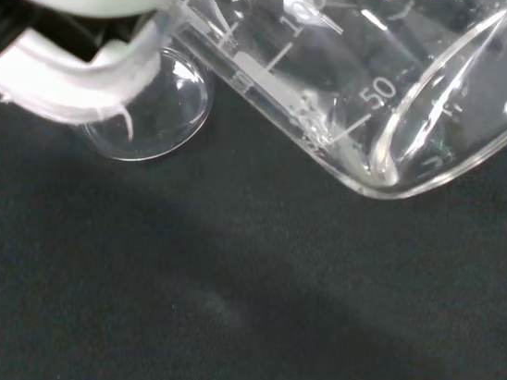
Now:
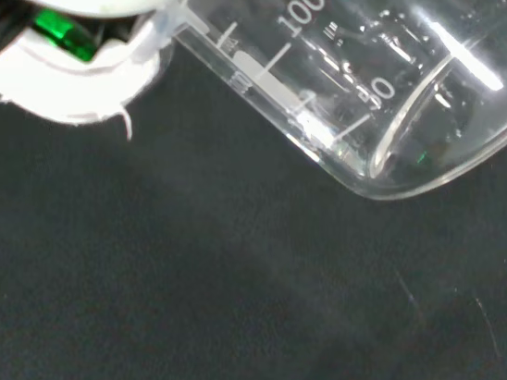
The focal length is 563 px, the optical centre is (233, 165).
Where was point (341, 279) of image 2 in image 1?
[466, 318]
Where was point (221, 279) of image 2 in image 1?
[306, 336]
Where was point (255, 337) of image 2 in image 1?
out of view
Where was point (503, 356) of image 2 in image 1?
out of view
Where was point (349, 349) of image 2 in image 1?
out of view
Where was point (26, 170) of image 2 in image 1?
[80, 243]
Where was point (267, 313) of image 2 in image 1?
[373, 373]
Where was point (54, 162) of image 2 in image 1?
[107, 230]
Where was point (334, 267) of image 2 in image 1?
[452, 304]
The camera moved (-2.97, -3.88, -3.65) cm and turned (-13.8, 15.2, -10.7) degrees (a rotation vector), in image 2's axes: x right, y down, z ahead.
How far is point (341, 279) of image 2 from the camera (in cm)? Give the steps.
In image 1: (466, 318)
Lens distortion: small
With the camera's turn undone = (466, 318) rotated by (13.8, -15.2, 10.7) degrees = (283, 197)
Disparity in y = 197 − 279 = -82 px
Pixels from centre = 197 − 165 = 32 px
Depth = (focal length × move down − pixels from centre × move ahead) / disparity = (563 × (-3.88) − 32 × (-3.65)) / (-82) = (-2184.44 − (-116.8)) / (-82) = -2067.64 / (-82) = 25.2 cm
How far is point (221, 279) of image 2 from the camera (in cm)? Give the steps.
In image 1: (306, 336)
Lens distortion: small
With the camera's turn undone = (306, 336) rotated by (13.8, -15.2, 10.7) degrees = (136, 192)
Disparity in y = 192 − 279 = -87 px
Pixels from centre = 192 − 165 = 27 px
Depth = (focal length × move down − pixels from centre × move ahead) / disparity = (563 × (-3.88) − 27 × (-3.65)) / (-87) = (-2184.44 − (-98.55)) / (-87) = -2085.89 / (-87) = 24.0 cm
